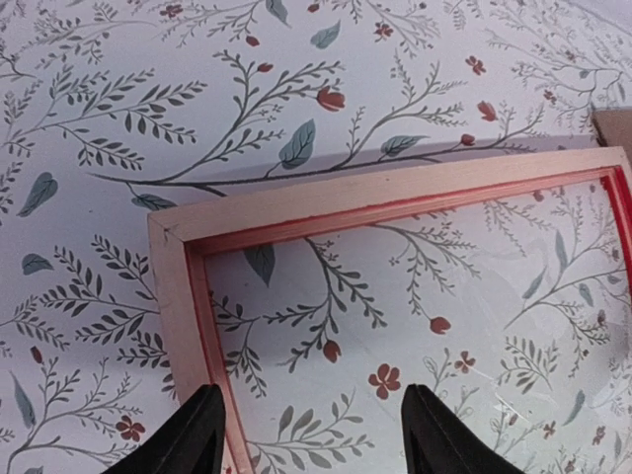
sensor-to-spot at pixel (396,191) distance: 14.8 cm
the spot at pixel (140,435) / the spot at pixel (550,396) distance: 23.5 cm
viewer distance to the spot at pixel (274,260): 15.5 cm
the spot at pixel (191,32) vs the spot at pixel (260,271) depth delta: 2.3 cm
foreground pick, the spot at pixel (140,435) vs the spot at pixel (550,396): the spot at pixel (140,435)
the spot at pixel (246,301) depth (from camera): 14.9 cm
